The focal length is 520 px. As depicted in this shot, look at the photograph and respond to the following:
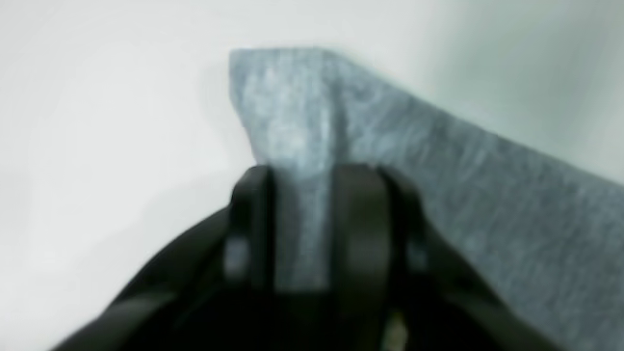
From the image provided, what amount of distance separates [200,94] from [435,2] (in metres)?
0.061

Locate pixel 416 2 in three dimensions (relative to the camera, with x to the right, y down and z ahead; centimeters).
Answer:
(2.5, -4.1, 13.0)

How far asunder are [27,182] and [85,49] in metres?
0.031

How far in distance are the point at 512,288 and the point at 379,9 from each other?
0.241 ft

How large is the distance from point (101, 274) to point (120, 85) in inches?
1.59

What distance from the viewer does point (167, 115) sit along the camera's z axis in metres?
0.116

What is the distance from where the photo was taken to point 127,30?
0.118 metres

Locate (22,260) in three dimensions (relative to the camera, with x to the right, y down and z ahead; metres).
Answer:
(-0.060, 0.018, 0.108)

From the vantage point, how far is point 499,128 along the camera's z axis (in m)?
0.129

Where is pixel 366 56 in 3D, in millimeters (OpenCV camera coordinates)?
(13, -27, 126)

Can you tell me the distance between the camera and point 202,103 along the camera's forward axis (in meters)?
0.118

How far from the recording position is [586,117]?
0.438 ft

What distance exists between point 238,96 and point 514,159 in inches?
2.67

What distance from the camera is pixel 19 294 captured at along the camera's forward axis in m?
0.107

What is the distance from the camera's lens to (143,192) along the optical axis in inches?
4.46

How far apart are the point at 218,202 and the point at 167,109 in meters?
0.023

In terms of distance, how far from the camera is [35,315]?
0.107 metres

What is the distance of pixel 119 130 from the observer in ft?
0.375
